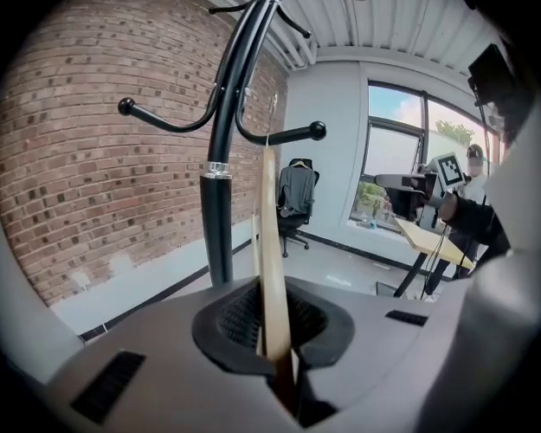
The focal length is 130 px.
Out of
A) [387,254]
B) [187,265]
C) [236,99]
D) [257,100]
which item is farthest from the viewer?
[387,254]

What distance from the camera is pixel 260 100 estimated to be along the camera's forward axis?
1.153 m

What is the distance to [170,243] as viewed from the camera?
81.6cm

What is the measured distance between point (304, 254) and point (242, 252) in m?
0.766

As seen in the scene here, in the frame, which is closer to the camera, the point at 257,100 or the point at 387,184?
the point at 387,184

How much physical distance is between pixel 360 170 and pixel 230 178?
1.790 meters

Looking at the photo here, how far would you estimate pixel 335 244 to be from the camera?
179.4cm

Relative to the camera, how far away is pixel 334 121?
4.541ft

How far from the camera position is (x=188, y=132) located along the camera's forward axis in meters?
0.699

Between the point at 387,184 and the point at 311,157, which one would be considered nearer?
the point at 387,184

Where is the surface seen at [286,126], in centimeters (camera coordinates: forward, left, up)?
(169.8, -23.5, 132.5)

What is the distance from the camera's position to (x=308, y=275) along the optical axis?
4.158ft

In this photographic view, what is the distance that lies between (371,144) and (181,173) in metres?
2.323

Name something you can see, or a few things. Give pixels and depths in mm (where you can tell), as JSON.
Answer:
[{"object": "ball-tipped hook", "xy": [316, 131], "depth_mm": 120}, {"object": "hanger", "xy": [270, 247]}, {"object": "pole", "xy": [221, 212], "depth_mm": 195}]

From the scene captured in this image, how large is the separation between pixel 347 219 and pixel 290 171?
3.350 feet

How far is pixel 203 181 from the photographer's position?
0.172 m

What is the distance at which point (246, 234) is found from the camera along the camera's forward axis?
5.291ft

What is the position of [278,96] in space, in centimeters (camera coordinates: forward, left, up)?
(137.2, -11.2, 160.1)
